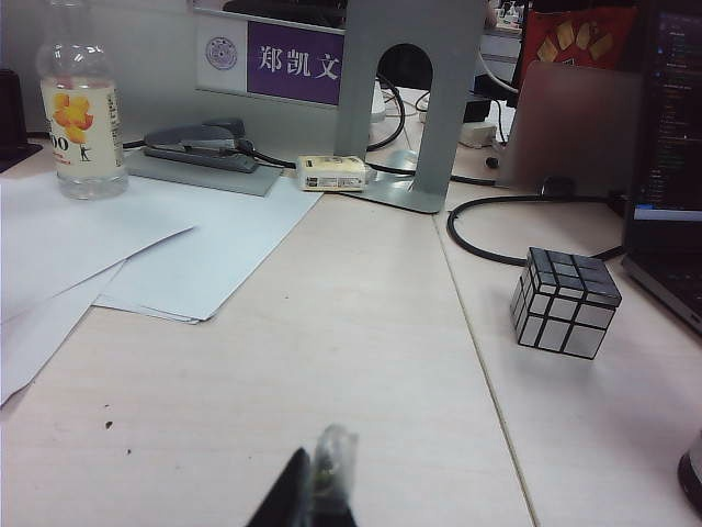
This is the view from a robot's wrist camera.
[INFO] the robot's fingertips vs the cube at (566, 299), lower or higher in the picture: Lower.
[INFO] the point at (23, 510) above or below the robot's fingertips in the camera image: Below.
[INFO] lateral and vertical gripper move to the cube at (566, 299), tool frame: 15 centimeters to the right / 13 centimeters down.
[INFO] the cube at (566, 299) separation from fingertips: 31 centimeters.
